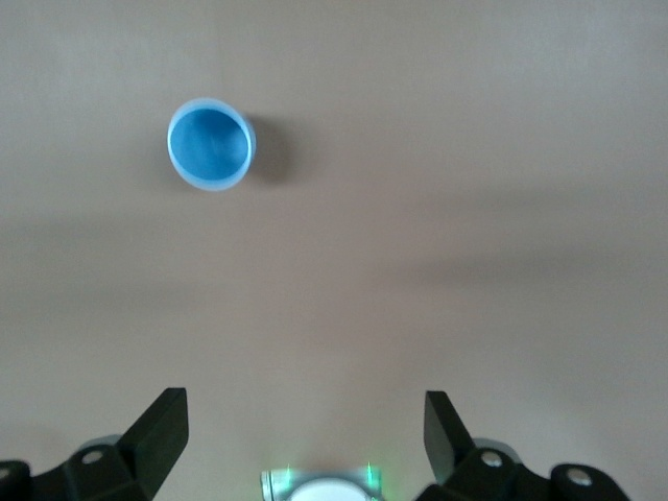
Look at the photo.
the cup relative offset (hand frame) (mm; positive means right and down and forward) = -134, -150, 327
